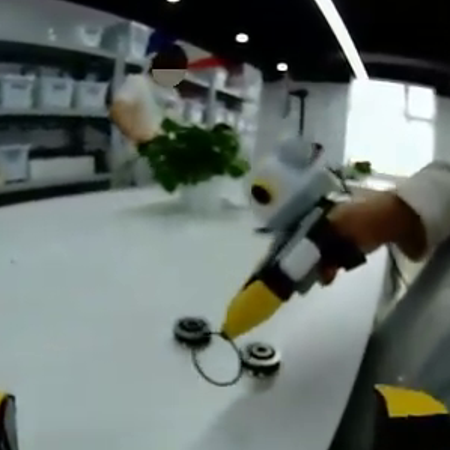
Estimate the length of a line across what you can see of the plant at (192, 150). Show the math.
Physical size ≈ 29.2 cm
Edges: (148, 160), (238, 140)
Size in pixels = √((238 - 148)² + (160 - 140)²) = 92 px
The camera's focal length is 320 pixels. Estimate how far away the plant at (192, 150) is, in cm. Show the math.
Depth = focal length × physical size / size in pixels = 320 × 29.2 / 92 = 101.6 cm
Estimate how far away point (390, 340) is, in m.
0.34
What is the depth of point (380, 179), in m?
4.31
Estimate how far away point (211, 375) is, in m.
0.30
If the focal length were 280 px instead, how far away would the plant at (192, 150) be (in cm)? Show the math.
Depth = focal length × physical size / size in pixels = 280 × 29.2 / 92 = 88.9 cm
